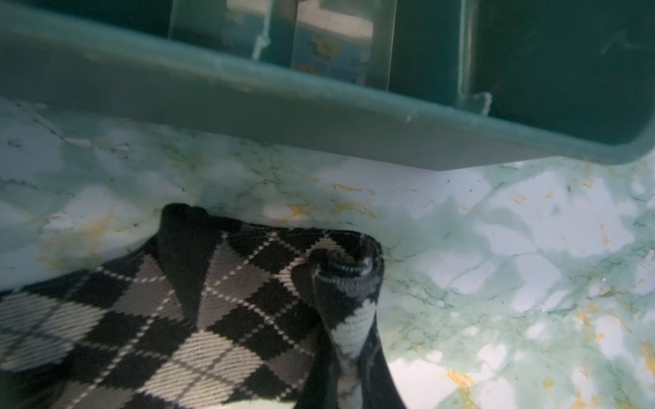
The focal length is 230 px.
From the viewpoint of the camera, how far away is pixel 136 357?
3.97 inches

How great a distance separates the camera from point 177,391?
10.3 cm

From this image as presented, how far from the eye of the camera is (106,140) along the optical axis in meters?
0.109

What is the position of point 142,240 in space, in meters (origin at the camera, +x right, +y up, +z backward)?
(-0.099, -0.019, -0.111)

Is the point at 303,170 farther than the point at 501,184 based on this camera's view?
No

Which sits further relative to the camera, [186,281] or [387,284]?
[387,284]

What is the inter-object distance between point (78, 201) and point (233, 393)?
111mm

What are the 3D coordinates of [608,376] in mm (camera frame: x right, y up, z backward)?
(197, -126, -170)

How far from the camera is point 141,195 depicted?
112mm

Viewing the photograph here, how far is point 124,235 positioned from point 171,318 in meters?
0.044

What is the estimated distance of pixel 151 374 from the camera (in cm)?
10.2

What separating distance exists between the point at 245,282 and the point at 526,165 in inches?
7.50

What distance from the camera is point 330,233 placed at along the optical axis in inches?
4.64

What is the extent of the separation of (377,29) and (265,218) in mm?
125

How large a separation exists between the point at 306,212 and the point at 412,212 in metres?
0.064

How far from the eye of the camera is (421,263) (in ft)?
0.464

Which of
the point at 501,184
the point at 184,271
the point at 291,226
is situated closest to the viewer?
the point at 184,271

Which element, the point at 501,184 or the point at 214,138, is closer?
the point at 214,138

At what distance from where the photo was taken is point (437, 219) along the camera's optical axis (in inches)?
5.68

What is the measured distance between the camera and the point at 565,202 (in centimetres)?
16.6

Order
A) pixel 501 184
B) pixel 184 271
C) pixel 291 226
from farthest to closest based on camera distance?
pixel 501 184 → pixel 291 226 → pixel 184 271

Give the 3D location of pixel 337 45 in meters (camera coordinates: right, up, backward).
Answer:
(-0.004, 0.084, -0.134)

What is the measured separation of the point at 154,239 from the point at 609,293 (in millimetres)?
302
